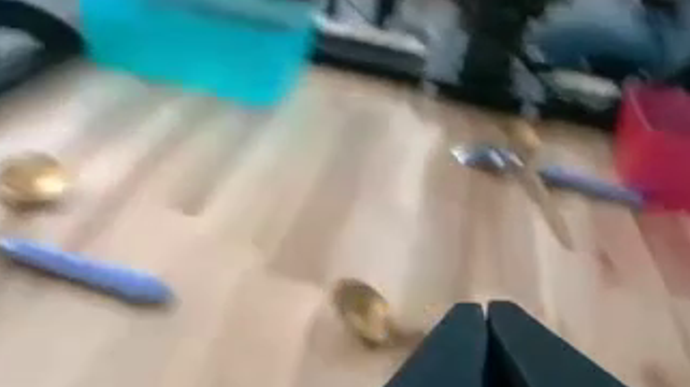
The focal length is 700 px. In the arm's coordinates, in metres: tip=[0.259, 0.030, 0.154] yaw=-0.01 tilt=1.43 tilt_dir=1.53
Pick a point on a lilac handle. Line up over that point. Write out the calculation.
Lilac handle: at (110, 280)
Spot straight below the gripper: below the picture
Offset right in the picture ≈ -0.147 m
Offset up in the picture ≈ 0.213 m
Picture right, in the arm's axes = (cos(yaw), sin(yaw)) = (cos(-0.01), sin(-0.01)) = (1.000, -0.010)
Picture up, in the arm's axes = (-sin(yaw), cos(yaw)) = (0.010, 1.000)
Move = offset right × picture right + offset up × picture up = -0.147 × (1.000, -0.010) + 0.213 × (0.010, 1.000) = (-0.145, 0.214) m
Target = tip + move = (0.259, 0.030) + (-0.145, 0.214) = (0.114, 0.244) m
Length of the move = √((-0.145)² + 0.214²) = 0.258 m
Already lined up (within 0.02 m)? 0.258 ≥ 0.02, so no
